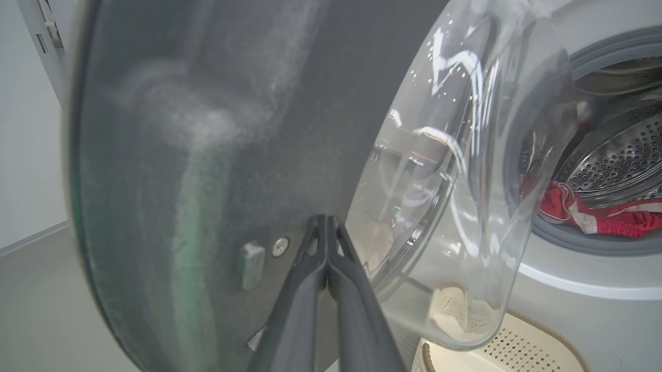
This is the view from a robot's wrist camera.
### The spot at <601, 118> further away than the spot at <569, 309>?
Yes.

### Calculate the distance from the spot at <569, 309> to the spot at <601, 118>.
397 millimetres.

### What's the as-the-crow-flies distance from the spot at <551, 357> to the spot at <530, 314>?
71 millimetres.

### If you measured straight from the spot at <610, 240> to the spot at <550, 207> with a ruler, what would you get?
87 millimetres.

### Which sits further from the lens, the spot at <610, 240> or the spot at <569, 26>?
The spot at <610, 240>.

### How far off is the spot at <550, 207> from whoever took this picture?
400 millimetres.

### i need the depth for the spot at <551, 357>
408 millimetres.

